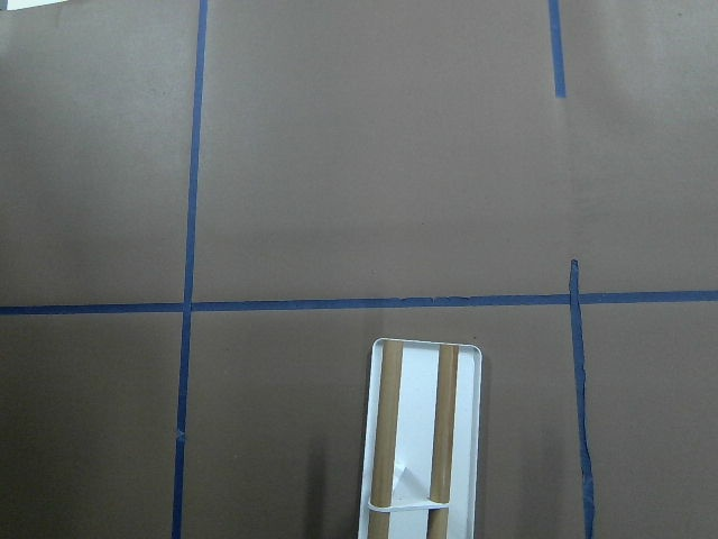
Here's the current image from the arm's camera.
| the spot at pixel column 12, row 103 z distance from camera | 67 centimetres |
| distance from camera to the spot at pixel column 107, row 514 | 55 centimetres |
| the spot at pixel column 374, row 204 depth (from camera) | 55 centimetres |
